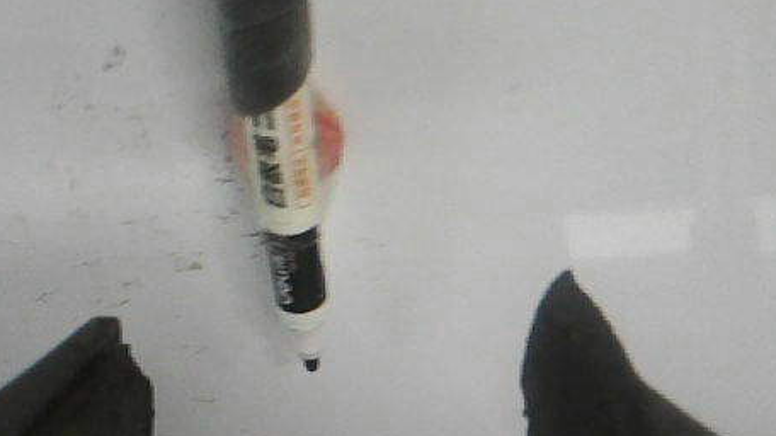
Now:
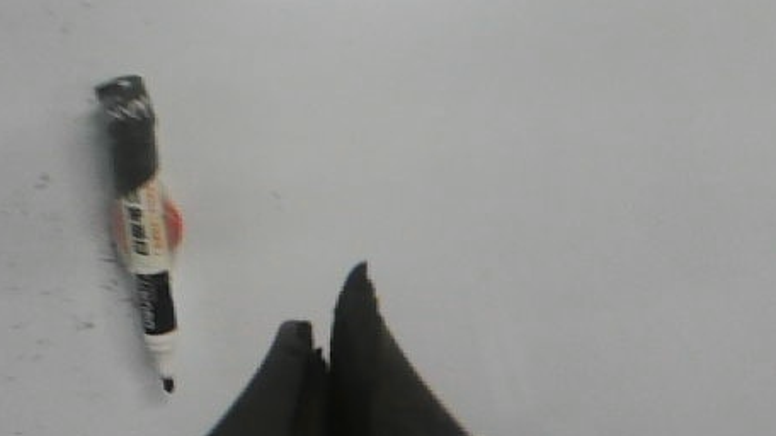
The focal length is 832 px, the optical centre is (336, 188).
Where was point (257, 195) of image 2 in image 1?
[477, 95]
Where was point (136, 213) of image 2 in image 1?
[269, 146]
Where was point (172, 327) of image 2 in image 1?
[320, 301]
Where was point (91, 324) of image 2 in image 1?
[197, 265]
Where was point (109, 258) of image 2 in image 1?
[225, 177]
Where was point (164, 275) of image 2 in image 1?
[310, 233]
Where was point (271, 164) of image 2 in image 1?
[509, 45]
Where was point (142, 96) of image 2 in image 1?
out of view
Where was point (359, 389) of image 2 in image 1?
on the gripper
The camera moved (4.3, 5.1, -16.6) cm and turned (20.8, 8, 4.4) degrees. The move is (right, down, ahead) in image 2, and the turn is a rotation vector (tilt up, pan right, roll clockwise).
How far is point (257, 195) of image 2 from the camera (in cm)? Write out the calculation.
Match in image 1: (477, 95)
Lens distortion: small
Corrected for the turn = (477, 95) rotated by (-20.8, -8, -4.4) degrees = (365, 395)
Parallax in y = 395 - 195 = 200 px
Pixels from centre = 395 - 188 = 207 px
Depth = (focal length · move down - pixels from centre · move ahead) / parallax = (832 · 5.1 - 207 · (-16.6)) / 200 = (4243.2 - (-3436.2)) / 200 = 7679.4 / 200 = 38.4 cm
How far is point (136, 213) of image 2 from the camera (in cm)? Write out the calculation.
Match in image 1: (269, 146)
Lens distortion: small
Corrected for the turn = (269, 146) rotated by (-20.8, -8, -4.4) degrees = (151, 470)
Parallax in y = 470 - 213 = 257 px
Pixels from centre = 470 - 188 = 282 px
Depth = (focal length · move down - pixels from centre · move ahead) / parallax = (832 · 5.1 - 282 · (-16.6)) / 257 = (4243.2 - (-4681.2)) / 257 = 8924.4 / 257 = 34.7 cm
